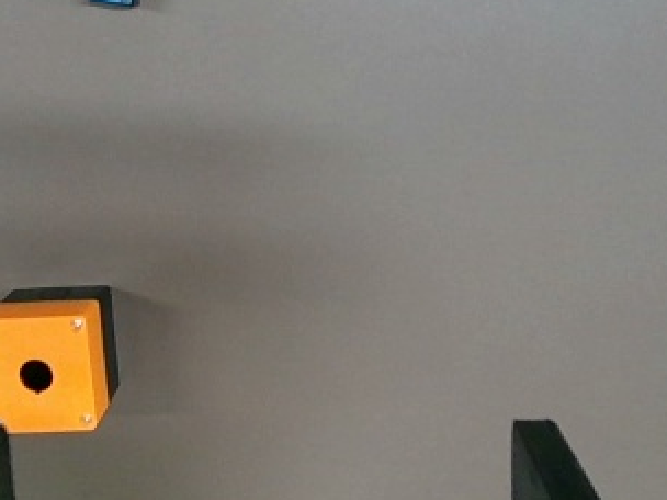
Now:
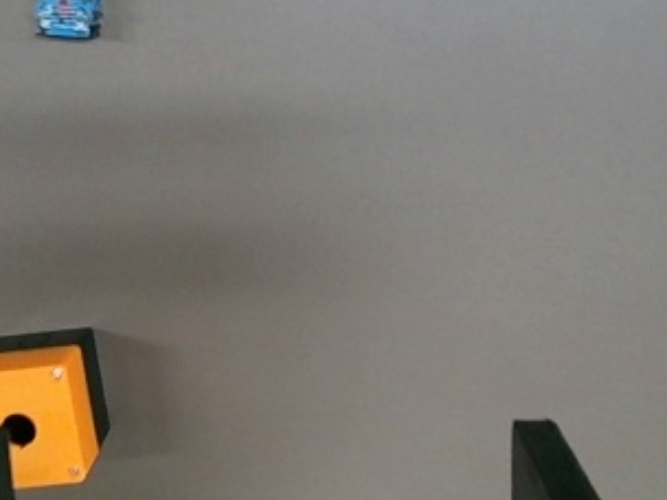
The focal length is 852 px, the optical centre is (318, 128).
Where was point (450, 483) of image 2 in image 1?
[443, 459]
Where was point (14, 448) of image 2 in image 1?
[30, 393]
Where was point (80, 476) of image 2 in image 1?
[91, 425]
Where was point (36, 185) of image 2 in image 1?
[66, 144]
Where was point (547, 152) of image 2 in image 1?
[557, 145]
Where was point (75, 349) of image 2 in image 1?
[94, 304]
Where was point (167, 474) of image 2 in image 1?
[171, 433]
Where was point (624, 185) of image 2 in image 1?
[628, 182]
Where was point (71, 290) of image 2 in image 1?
[92, 248]
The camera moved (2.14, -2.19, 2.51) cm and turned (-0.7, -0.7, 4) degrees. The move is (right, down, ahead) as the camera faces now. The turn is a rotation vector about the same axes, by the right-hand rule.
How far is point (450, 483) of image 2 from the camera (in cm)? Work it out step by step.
Match in image 1: (443, 459)
Lens distortion: small
Without the rotation = (443, 459) rotated by (0.7, 0.7, -4) degrees = (475, 438)
Disparity in y = 438 - 483 = -45 px
Pixels from centre = 438 - 128 = 310 px
Depth = (focal length * move down - pixels from centre * move ahead) / disparity = (852 * (-2.19) - 310 * 2.51) / (-45) = (-1865.88 - 778.1) / (-45) = -2643.98 / (-45) = 58.8 cm
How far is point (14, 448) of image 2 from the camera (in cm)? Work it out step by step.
Match in image 1: (30, 393)
Lens distortion: small
Without the rotation = (30, 393) rotated by (0.7, 0.7, -4) degrees = (61, 400)
Disparity in y = 400 - 448 = -48 px
Pixels from centre = 400 - 128 = 272 px
Depth = (focal length * move down - pixels from centre * move ahead) / disparity = (852 * (-2.19) - 272 * 2.51) / (-48) = (-1865.88 - 682.72) / (-48) = -2548.6 / (-48) = 53.1 cm
